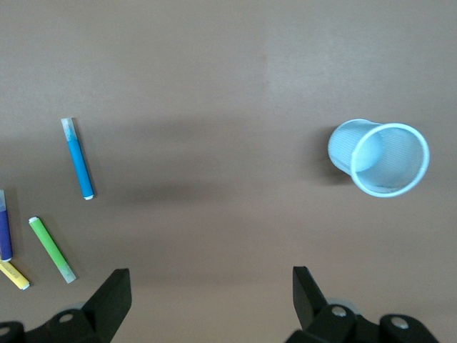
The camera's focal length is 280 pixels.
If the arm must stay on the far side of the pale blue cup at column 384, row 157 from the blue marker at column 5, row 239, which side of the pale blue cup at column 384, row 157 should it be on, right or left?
Right.
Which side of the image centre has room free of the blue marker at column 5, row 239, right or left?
Right.
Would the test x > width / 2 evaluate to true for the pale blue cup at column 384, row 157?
Yes.
